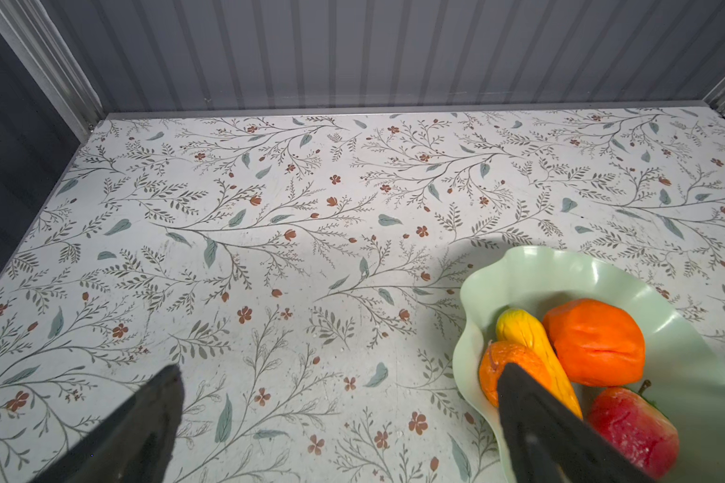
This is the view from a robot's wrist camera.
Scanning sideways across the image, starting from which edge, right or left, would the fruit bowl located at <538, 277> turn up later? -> Left
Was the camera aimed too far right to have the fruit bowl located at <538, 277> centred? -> No
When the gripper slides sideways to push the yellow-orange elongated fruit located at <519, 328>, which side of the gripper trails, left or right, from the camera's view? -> Left
